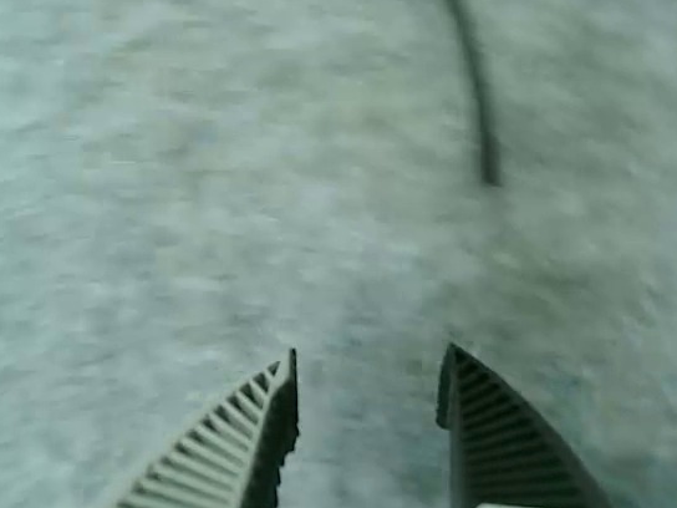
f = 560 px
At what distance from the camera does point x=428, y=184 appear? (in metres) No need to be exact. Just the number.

0.18

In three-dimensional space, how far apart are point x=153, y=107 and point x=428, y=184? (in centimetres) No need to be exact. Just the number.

10

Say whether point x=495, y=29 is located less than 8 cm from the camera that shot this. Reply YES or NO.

NO.

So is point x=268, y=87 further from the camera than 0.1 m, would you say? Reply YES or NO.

YES.

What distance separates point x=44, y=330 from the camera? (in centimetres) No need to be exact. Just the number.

18

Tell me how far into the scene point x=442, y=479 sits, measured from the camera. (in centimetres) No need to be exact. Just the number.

15

